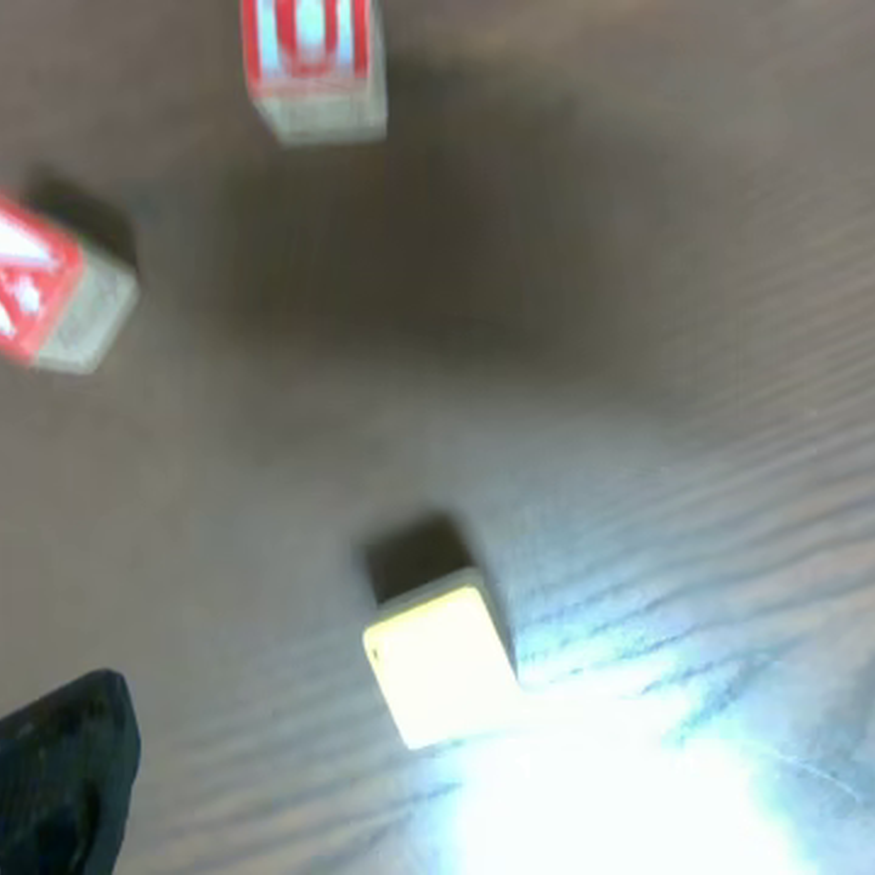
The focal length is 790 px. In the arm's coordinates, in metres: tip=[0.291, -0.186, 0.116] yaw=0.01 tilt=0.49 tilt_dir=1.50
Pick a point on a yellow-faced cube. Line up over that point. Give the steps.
Yellow-faced cube: pixel (438, 657)
Spot straight below the gripper: (487, 574)
Gap right in the picture: about -0.012 m
Gap up in the picture: about -0.016 m
Picture right, in the arm's axes = (cos(yaw), sin(yaw)) = (cos(0.01), sin(0.01)) = (1.000, 0.010)
Picture up, in the arm's axes = (-sin(yaw), cos(yaw)) = (-0.010, 1.000)
Move = gap right * picture right + gap up * picture up = -0.012 * (1.000, 0.010) + (-0.016) * (-0.010, 1.000) = (-0.012, -0.016) m
Target = tip + move = (0.291, -0.186) + (-0.012, -0.016) = (0.279, -0.202) m
Distance to move = sqrt((-0.012)^2 + (-0.016)^2) = 0.02000 m
Lined up before moving (within 0.02 m)? 0.02000 >= 0.02, so no
